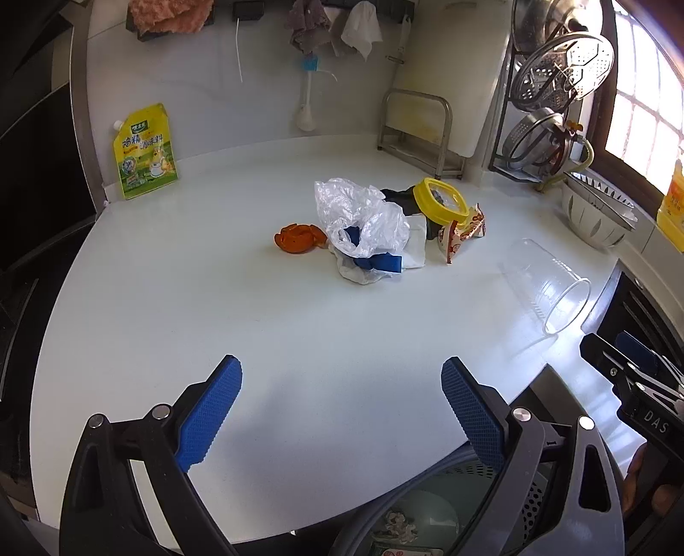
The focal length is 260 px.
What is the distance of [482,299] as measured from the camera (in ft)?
0.76

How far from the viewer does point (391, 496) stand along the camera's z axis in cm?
11.4

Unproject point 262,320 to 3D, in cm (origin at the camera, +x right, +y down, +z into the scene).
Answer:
(-6.3, 2.7, 20.0)

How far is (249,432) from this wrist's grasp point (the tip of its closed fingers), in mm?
79

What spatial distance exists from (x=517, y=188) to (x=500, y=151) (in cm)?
16.6

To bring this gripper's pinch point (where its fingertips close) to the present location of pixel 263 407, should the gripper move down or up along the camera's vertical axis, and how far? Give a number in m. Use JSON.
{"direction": "down", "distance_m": 0.042}

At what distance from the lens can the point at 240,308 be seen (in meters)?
0.21

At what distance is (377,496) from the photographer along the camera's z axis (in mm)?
112

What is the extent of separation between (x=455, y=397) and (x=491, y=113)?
0.54 meters

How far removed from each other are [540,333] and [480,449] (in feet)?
0.66

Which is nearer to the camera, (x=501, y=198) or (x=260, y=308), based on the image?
(x=260, y=308)

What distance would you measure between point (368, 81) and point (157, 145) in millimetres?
481

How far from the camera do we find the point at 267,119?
18.04 inches

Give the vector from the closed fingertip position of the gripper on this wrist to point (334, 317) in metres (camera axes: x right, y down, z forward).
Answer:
(-0.006, -0.010, 0.077)

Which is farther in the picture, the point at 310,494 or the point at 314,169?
the point at 314,169

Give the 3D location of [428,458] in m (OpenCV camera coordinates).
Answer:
(0.053, 0.105, 0.129)

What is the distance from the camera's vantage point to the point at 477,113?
13.44 inches

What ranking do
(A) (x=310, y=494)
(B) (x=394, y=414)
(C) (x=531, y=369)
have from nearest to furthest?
(A) (x=310, y=494), (B) (x=394, y=414), (C) (x=531, y=369)

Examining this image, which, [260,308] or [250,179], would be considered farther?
[250,179]

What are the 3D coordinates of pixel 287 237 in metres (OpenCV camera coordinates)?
(-0.054, -0.048, 0.250)

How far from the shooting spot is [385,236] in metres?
0.22

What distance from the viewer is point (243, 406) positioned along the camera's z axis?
0.15 metres

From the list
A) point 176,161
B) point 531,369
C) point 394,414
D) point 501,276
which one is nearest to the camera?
point 394,414

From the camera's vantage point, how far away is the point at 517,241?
326 mm

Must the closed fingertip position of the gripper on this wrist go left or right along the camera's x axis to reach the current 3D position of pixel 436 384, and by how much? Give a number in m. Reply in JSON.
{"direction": "right", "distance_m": 0.067}

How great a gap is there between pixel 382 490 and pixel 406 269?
199 millimetres

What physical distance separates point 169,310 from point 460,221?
32.1cm
